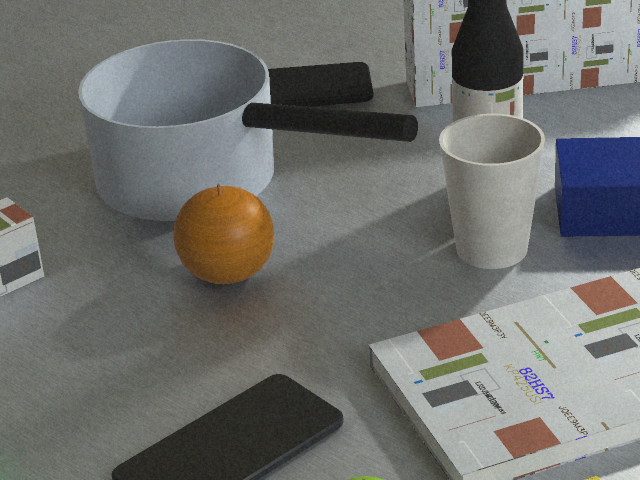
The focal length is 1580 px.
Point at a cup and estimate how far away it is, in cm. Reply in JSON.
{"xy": [492, 189], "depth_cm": 124.5}
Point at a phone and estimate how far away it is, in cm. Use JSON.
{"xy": [239, 436], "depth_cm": 112.6}
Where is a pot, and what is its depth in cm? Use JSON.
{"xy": [201, 149], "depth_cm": 135.3}
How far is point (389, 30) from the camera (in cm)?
168.6
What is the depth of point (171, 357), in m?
1.22
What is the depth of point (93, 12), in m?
1.77
